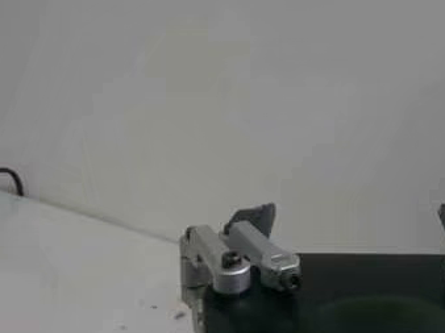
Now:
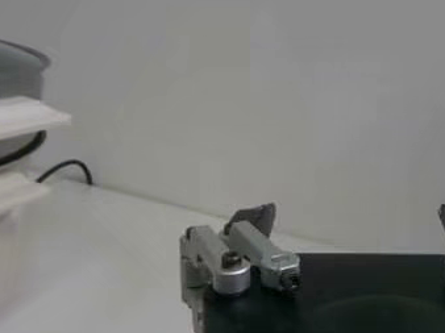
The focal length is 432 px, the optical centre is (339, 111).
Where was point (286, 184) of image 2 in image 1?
[232, 206]
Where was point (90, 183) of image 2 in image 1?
[20, 194]
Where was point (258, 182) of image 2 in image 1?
[203, 201]
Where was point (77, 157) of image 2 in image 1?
[6, 165]
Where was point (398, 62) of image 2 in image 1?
[352, 89]
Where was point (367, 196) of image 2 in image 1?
[314, 222]
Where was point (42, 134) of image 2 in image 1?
out of view
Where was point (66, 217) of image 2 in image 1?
out of view
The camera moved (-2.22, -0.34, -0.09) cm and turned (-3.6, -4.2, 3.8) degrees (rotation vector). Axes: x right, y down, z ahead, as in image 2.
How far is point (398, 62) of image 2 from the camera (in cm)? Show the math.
Same point in image 1: (352, 89)
Lens distortion: small
Without the rotation = (352, 89) rotated by (3.6, 4.2, -3.8) degrees = (382, 60)
Shift in x = 382 - 398 = -16 px
Pixels from centre = 382 - 339 = 43 px
Depth = (focal length * move right - pixels from centre * move ahead) / shift = (432 * (-2.22) - 43 * (-0.09)) / (-16) = (-959.04 - (-3.87)) / (-16) = -955.17 / (-16) = 59.7 cm
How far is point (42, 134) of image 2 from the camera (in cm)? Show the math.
Same point in image 1: out of view, so can't triangulate
Depth by eye ~ 38.1 cm
